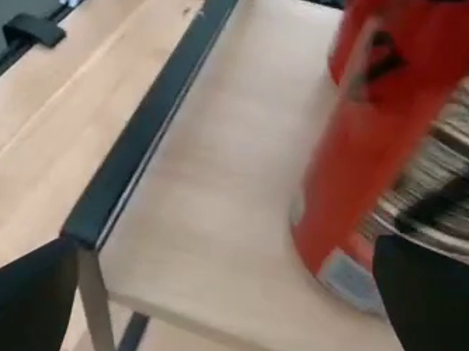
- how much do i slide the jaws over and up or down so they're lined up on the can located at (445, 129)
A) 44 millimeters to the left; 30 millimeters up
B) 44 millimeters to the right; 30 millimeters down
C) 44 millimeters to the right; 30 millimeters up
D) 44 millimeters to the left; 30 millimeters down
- C) 44 millimeters to the right; 30 millimeters up
